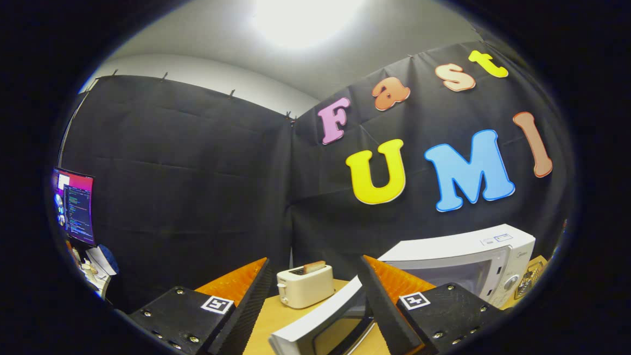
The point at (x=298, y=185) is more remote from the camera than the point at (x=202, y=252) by 49.4 cm.
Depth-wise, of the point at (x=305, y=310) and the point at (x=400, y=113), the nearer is the point at (x=305, y=310).
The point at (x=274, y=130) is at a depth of 124.0 cm.
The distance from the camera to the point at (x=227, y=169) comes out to 91.5 cm.
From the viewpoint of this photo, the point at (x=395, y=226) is 66.0 cm away.
